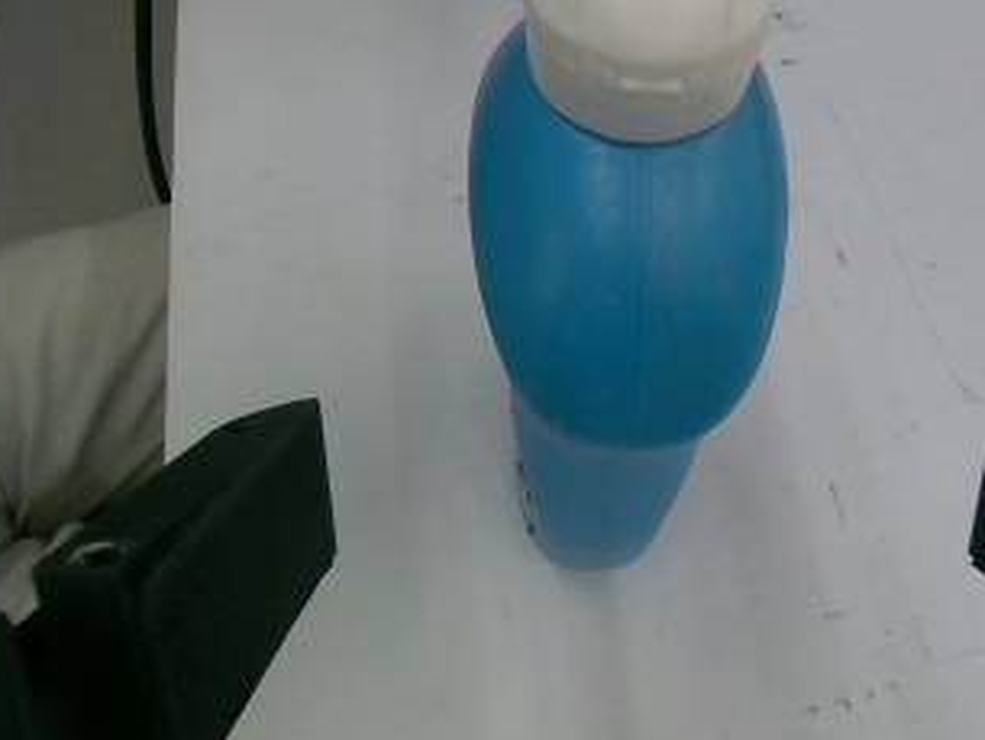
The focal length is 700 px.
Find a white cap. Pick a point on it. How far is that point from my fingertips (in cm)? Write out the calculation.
Where the fingertips would meet: pixel (642, 428), depth ≈ 11.2 cm
White cap: pixel (641, 63), depth ≈ 8.6 cm
Forward = object depth − fingertip depth = 8.6 − 11.2 = -2.6 cm
Right of the fingertips ≈ -0.2 cm
Down from the fingertips ≈ -4.6 cm
Total distance = √(forward² + right² + down²) = √((-2.6)² + (-0.2)² + (-4.6)²) = 5.3 cm
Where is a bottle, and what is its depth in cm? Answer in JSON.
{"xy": [628, 166], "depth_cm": 9.7}
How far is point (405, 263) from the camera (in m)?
0.288
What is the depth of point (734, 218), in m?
0.102
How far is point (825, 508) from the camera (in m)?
0.254
